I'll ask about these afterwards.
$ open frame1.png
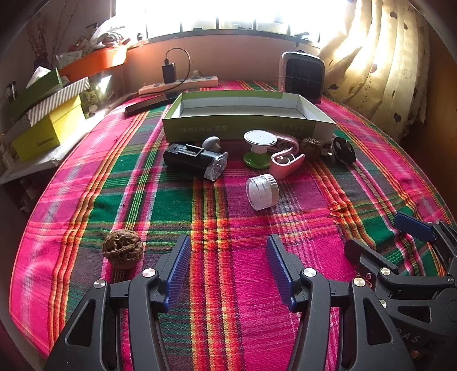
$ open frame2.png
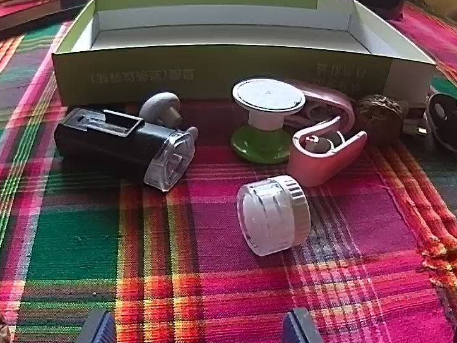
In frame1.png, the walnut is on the right.
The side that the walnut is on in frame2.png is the right.
